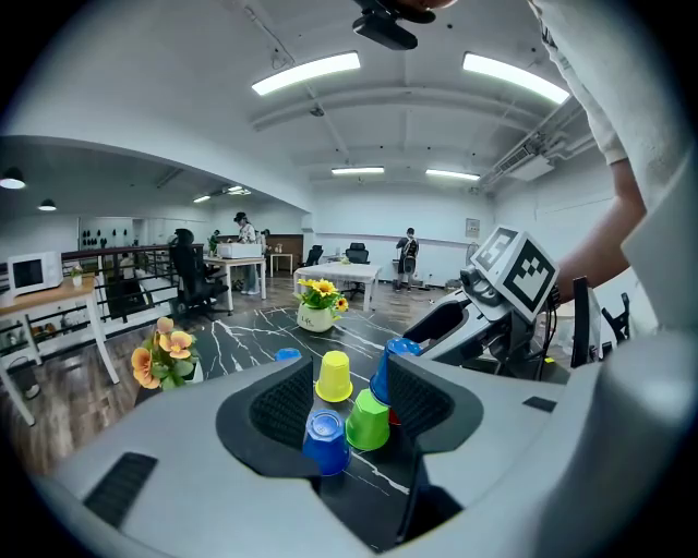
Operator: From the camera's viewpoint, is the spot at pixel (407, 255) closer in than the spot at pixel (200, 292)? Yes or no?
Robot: No
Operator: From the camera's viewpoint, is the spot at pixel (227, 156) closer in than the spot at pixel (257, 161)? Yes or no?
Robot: Yes
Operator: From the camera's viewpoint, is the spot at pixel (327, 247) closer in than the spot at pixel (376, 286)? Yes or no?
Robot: No
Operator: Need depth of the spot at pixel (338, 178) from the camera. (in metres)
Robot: 4.67
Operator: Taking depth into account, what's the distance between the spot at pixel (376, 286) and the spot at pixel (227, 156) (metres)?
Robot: 3.60
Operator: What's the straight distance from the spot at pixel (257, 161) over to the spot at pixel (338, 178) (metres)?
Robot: 2.56
